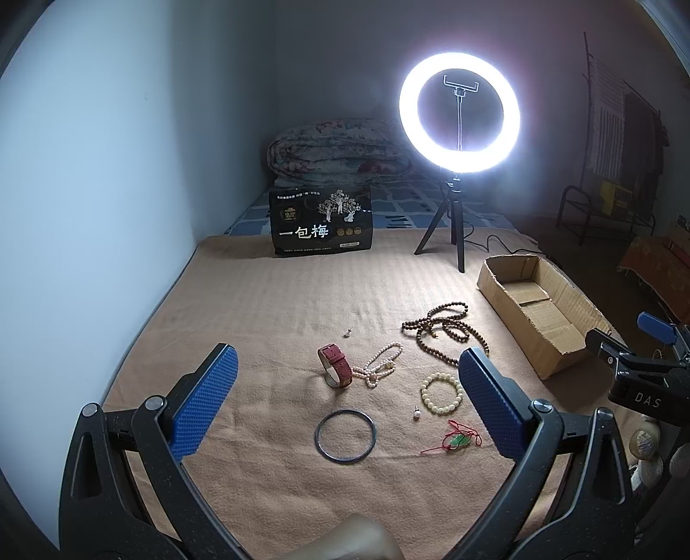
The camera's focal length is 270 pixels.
If you measured from the camera, how much farther would the surface at (280, 128) be than the surface at (242, 134)? I need it in centimetres. Answer: About 53.4 cm.
What's the range from the camera to the surface at (142, 238)? I need it in centimetres. Answer: Looks like 42.0 cm.
The surface at (242, 134) from the surface at (209, 91), distance? I need it in centimetres. Answer: Just about 30.1 cm.
depth from camera for the surface at (141, 313)
I need it in centimetres. Answer: Around 40.8 cm.
